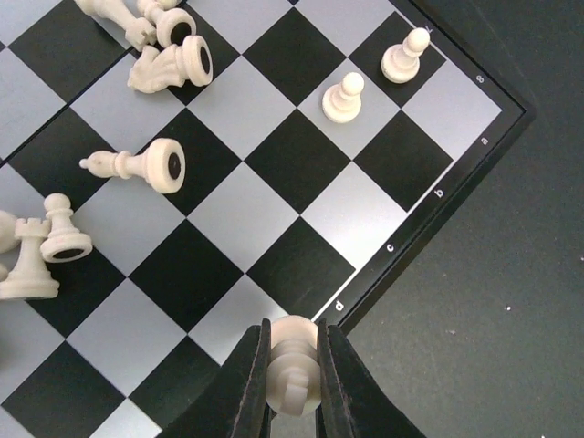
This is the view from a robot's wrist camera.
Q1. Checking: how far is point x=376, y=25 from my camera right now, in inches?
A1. 6.0 inches

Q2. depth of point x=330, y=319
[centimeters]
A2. 14.2 centimeters

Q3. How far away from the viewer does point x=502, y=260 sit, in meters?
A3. 0.167 meters

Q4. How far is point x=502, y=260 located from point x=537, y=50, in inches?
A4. 4.2 inches

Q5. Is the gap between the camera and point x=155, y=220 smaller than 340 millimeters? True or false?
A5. true

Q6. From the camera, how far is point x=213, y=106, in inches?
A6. 5.6 inches

